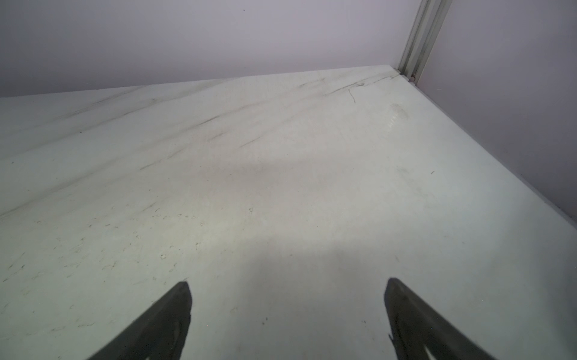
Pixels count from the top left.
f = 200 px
Q1. Which has the larger distance to the camera, the spot at pixel x=180, y=152 or the spot at pixel x=354, y=244? Answer in a sentence.
A1. Of the spot at pixel x=180, y=152 and the spot at pixel x=354, y=244, the one with the larger depth is the spot at pixel x=180, y=152.

Q2. Using depth, how far is the spot at pixel x=59, y=299 from the spot at pixel x=202, y=231? Answer in a sentence.
A2. Going straight from the spot at pixel x=59, y=299 to the spot at pixel x=202, y=231 covers 0.09 m.

Q3. Please tell me the depth of the spot at pixel x=362, y=135 as seen from the camera. Answer in a sentence.
A3. The spot at pixel x=362, y=135 appears at a camera distance of 0.25 m.

Q4. Which is at a greater distance from the camera, the spot at pixel x=156, y=44 or the spot at pixel x=202, y=231? Answer in a sentence.
A4. Of the spot at pixel x=156, y=44 and the spot at pixel x=202, y=231, the one sitting further away is the spot at pixel x=156, y=44.

